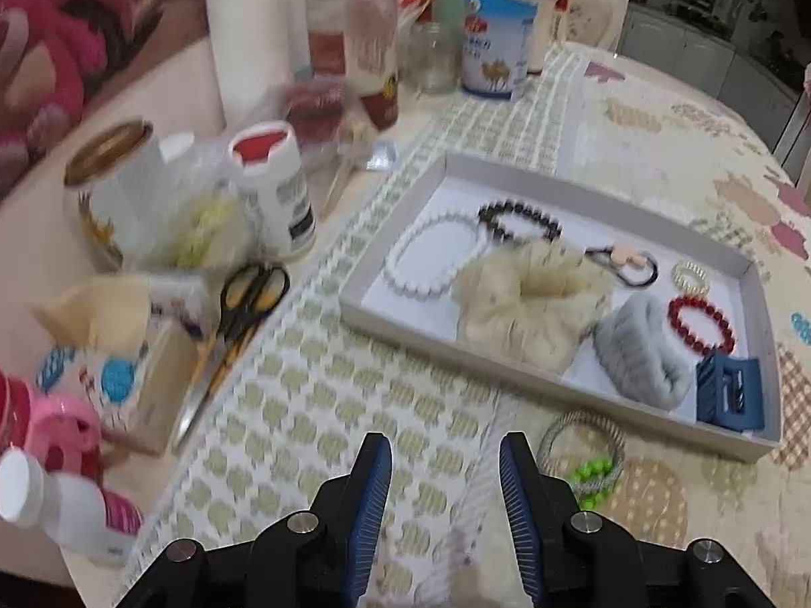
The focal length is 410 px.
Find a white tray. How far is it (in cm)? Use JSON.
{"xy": [765, 318], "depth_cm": 29.1}
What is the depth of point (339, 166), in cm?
38.0
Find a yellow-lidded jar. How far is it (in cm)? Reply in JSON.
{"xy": [349, 17], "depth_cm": 32.8}
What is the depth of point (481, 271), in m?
0.273
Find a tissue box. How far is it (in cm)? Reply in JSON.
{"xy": [132, 351], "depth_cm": 21.4}
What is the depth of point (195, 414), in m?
0.247
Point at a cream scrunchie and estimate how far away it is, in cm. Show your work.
Location: (524, 305)
Edges: (457, 271), (596, 323)
Size in the image = sqrt((596 - 457)**2 + (323 - 271)**2) = 148 px
Real size ~ 10.3 cm
Distance = focal length * real size / size in the image = 410 * 10.3 / 148 = 28.5 cm
